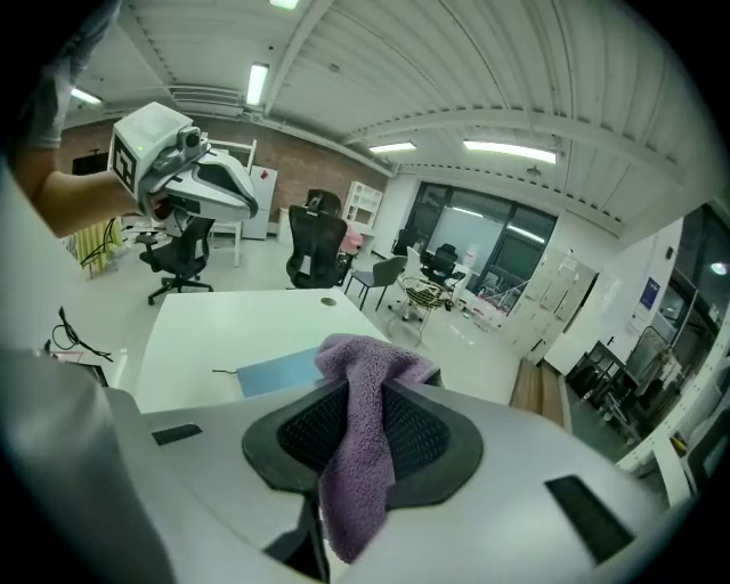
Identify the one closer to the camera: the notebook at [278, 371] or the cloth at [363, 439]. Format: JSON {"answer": "cloth"}
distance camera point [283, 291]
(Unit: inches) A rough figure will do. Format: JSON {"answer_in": 22}
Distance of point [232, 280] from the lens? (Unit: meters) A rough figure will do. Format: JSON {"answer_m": 1.78}
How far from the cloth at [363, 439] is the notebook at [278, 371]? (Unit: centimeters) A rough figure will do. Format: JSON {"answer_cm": 29}
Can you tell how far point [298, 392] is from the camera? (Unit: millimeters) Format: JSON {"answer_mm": 76}
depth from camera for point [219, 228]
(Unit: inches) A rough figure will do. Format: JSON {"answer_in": 107}
